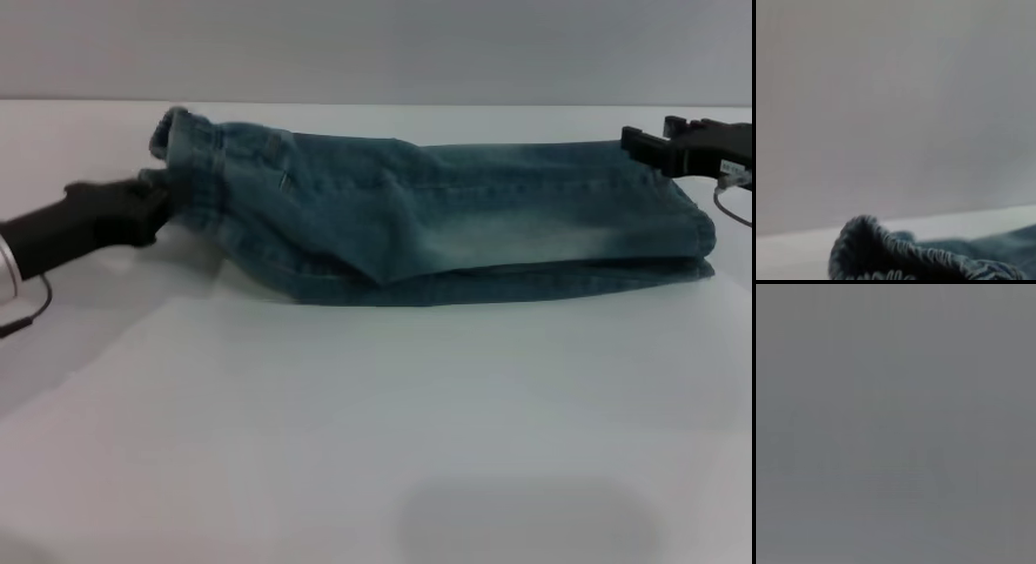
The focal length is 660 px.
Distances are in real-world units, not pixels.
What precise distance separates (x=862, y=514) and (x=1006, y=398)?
0.350ft

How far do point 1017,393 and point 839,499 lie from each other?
11.7 cm

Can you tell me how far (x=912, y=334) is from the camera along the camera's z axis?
0.30 metres

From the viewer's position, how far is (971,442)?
31.8 cm

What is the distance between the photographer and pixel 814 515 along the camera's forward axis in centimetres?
36.9

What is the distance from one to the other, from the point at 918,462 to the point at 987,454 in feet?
0.12

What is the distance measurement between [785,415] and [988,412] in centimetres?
10.8

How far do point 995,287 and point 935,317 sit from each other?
29 millimetres

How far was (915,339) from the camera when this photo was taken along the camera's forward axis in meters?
0.30

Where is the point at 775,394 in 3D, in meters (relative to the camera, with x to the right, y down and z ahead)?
(-0.063, -0.015, 0.343)

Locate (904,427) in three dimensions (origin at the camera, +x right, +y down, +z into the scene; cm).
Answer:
(0.4, 0.2, 32.6)

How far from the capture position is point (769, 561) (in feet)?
1.30

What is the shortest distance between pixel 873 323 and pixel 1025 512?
4.61 inches

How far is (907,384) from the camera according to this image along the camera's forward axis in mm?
316

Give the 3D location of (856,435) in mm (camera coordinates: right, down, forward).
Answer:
(-20, 6, 337)

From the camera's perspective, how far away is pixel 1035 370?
0.29 meters

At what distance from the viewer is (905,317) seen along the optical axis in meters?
0.30

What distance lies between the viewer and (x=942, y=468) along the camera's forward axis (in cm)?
32.9
